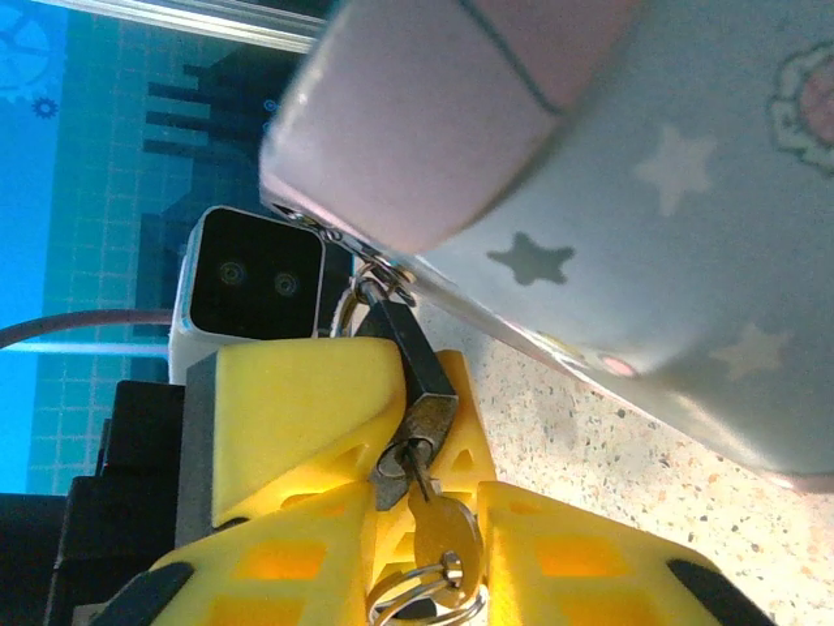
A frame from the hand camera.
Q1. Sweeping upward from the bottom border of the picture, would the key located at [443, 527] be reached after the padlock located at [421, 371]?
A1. no

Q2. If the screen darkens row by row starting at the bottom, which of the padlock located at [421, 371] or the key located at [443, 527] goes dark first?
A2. the key

